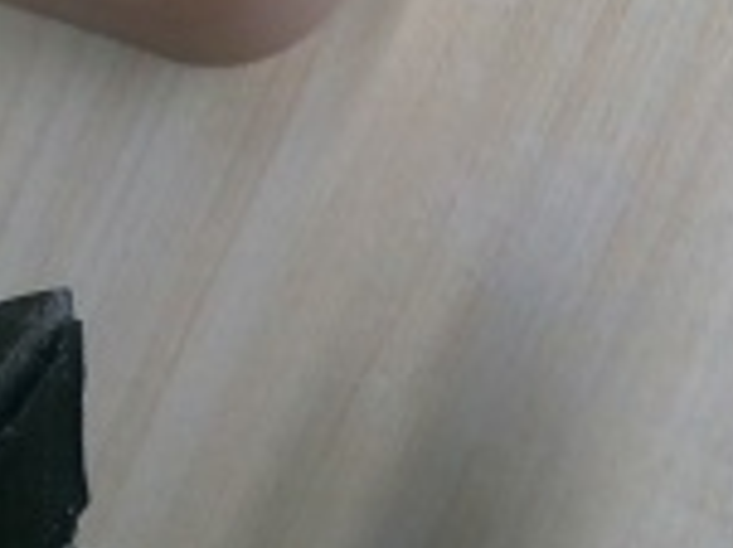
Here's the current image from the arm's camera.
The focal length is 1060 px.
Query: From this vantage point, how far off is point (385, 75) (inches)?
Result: 6.3 inches
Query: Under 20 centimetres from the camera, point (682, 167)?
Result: yep
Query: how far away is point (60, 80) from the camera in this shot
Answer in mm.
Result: 157 millimetres
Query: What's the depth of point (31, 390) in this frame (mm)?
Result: 82 millimetres
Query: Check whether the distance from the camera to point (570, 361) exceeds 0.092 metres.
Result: yep
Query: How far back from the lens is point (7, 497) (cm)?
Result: 7.7 centimetres
